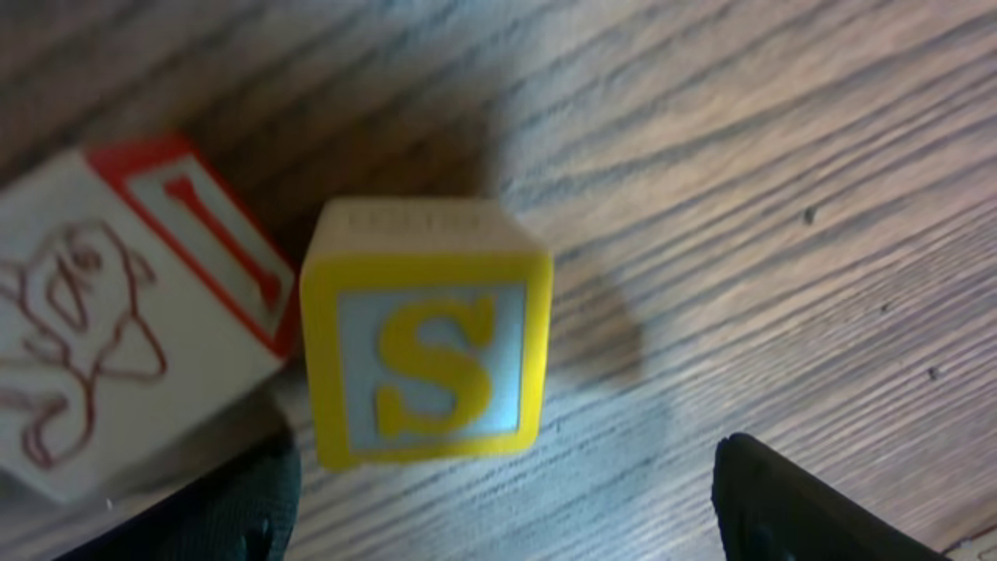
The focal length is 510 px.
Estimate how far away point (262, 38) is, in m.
0.073
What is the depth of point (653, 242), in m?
0.099
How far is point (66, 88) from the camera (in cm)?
7.0
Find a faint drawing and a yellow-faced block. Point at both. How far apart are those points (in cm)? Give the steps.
Faint drawing: pixel (78, 342), depth ≈ 5.3 cm
Yellow-faced block: pixel (427, 273), depth ≈ 6.1 cm
Gap in the image plane ≈ 3.7 cm
Depth gap = 6.1 - 5.3 = 0.8 cm
Total distance = √(gap in the image plane² + depth gap²) = √(3.7² + 0.8²) = 3.8 cm
